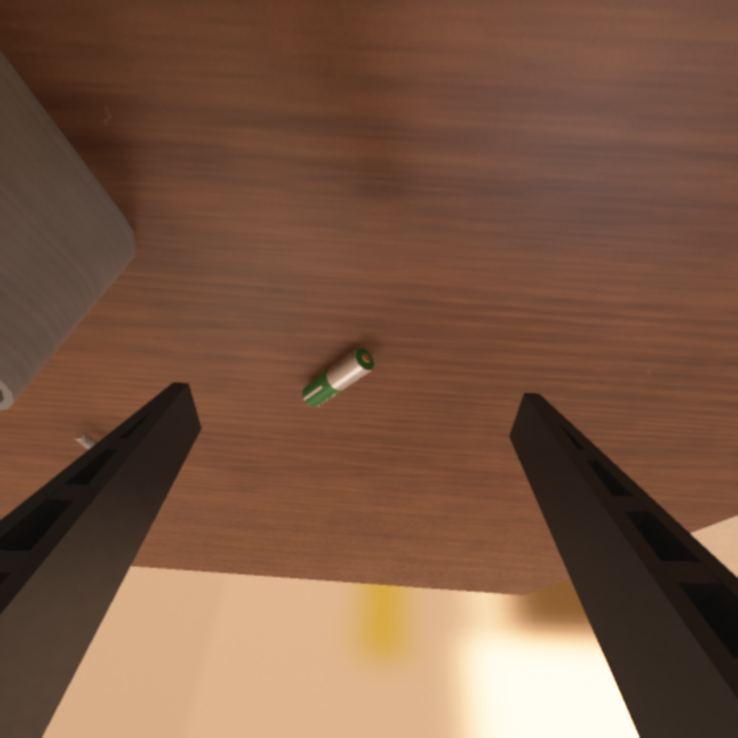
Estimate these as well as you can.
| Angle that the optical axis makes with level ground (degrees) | 39° |
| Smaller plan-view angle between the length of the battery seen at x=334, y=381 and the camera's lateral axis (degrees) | 49° |
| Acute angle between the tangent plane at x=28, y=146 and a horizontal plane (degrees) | 90° |
